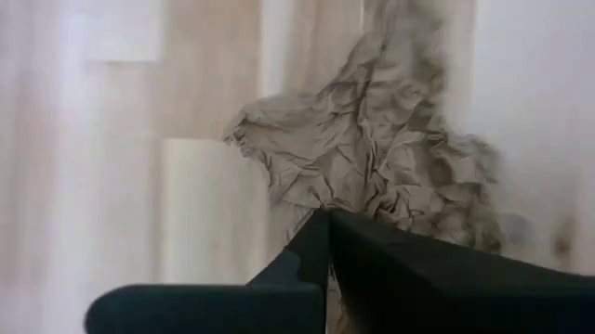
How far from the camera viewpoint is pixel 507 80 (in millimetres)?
119

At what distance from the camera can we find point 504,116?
119 millimetres

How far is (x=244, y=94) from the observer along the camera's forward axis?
0.134 metres

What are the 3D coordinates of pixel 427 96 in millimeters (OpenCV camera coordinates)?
(53, -30, 123)

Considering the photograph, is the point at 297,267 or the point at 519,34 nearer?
the point at 297,267

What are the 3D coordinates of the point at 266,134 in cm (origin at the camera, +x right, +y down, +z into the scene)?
(-1.4, -1.5, 13.3)

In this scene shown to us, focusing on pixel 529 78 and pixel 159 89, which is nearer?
pixel 529 78

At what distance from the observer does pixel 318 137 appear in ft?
0.426

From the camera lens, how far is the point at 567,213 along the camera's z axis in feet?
0.386

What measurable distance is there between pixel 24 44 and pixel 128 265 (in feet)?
0.401

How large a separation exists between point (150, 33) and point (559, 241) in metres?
0.197

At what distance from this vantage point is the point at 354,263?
0.074 m

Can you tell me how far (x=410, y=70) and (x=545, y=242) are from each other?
8.8 centimetres

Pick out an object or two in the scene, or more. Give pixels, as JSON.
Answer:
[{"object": "brown paper", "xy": [358, 209]}]

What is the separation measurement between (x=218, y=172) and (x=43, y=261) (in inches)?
4.18

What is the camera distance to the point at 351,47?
4.97 inches

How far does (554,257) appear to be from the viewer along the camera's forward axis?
0.119m

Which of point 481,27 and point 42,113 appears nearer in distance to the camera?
point 481,27
